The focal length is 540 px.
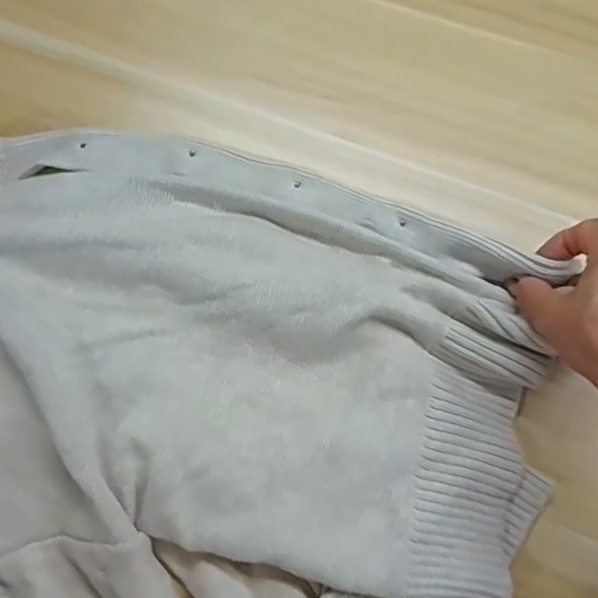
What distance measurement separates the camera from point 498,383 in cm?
40.5

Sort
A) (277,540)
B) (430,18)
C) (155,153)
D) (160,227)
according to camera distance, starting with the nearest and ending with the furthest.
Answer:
(277,540), (160,227), (155,153), (430,18)

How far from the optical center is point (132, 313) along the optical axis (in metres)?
0.363

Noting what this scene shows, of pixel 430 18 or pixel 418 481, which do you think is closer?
pixel 418 481

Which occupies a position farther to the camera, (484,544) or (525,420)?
(525,420)

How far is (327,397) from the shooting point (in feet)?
1.244

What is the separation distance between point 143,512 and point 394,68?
41.2 cm

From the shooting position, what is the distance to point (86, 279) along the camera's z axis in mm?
351

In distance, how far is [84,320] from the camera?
1.155ft

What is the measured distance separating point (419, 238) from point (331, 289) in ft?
0.293

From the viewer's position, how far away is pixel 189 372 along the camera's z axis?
0.368 meters

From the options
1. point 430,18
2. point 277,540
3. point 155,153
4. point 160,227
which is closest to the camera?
point 277,540

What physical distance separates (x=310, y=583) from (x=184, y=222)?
25.6cm

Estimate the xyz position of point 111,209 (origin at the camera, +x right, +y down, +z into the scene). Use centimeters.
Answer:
(-14.0, -6.6, 37.7)

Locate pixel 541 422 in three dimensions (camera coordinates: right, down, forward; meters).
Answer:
(0.165, 0.088, 0.422)

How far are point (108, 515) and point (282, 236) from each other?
22.1 cm

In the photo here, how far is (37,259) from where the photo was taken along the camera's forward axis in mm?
341

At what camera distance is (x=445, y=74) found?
483mm

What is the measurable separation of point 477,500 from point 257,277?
8.02 inches

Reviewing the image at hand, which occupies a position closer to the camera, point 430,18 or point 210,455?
point 210,455

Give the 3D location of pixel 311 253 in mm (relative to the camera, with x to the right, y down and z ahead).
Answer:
(5, -32, 391)

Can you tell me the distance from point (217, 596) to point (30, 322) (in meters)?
0.220

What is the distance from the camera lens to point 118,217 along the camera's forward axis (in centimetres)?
37.3
